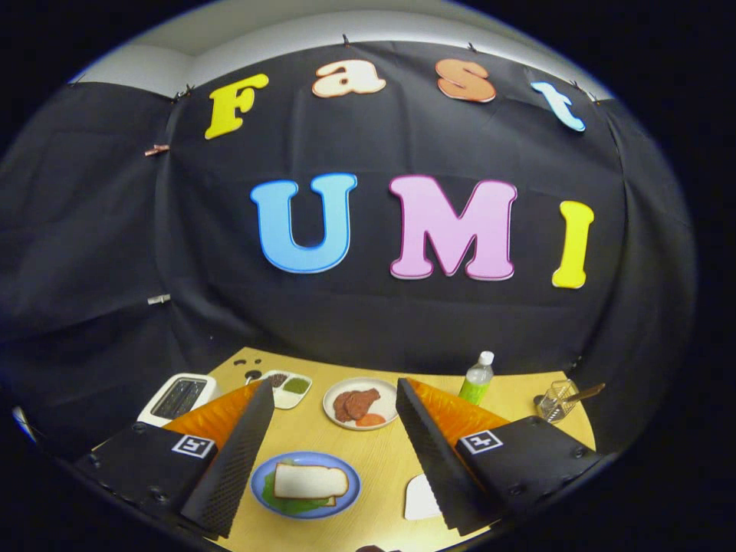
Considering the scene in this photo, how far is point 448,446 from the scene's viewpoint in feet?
0.246

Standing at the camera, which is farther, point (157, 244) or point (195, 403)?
point (157, 244)

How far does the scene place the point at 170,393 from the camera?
33.5cm

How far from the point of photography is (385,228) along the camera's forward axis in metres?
0.675

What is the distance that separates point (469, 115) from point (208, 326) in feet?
4.247

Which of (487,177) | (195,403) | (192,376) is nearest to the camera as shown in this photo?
(195,403)

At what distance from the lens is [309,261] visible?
0.736 metres

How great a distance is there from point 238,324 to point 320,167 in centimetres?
72.4

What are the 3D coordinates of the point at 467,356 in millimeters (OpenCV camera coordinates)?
(325, 287, 725)

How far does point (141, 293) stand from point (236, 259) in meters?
0.469

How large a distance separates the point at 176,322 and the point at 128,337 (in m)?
0.256

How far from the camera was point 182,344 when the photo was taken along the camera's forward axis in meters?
0.849

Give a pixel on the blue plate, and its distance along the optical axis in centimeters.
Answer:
(346, 474), 33.0 centimeters

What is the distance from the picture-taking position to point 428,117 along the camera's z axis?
57.1 cm

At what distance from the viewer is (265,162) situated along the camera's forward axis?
679 mm

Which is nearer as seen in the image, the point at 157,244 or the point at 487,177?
the point at 487,177

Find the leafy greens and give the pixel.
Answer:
[292, 504]

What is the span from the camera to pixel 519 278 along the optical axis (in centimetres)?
64.5

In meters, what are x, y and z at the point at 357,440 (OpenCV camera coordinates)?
(-0.010, 0.415, 0.443)
